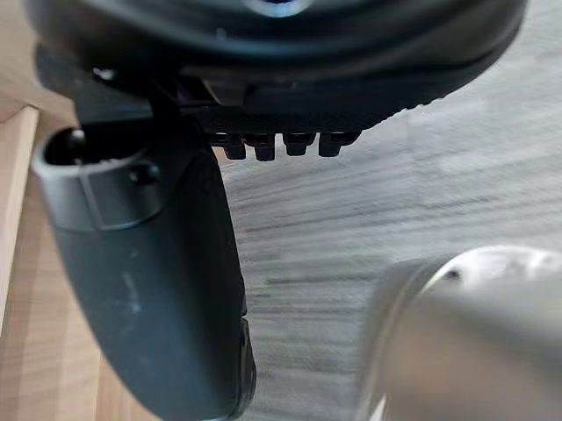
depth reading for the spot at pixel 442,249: 53.1 centimetres.
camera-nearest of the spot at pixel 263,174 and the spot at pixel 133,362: The spot at pixel 133,362.
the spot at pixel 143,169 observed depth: 5.0 centimetres.
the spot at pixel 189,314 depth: 6.1 centimetres.
